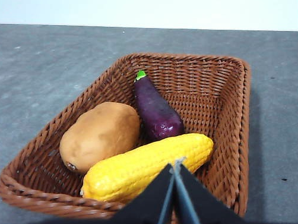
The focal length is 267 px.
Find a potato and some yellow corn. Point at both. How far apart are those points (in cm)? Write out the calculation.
Potato: at (100, 135), depth ≈ 24.4 cm
Yellow corn: at (144, 166), depth ≈ 22.9 cm
Offset across the image ≈ 4.9 cm
Depth offset = 24.4 − 22.9 = 1.5 cm
Total distance = √(offset across the image² + depth offset²) = √(4.9² + 1.5²) = 5.1 cm
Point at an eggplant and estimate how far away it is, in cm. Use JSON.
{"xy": [156, 112], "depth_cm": 29.3}
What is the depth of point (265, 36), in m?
0.651
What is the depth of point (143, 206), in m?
0.086
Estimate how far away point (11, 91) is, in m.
0.453
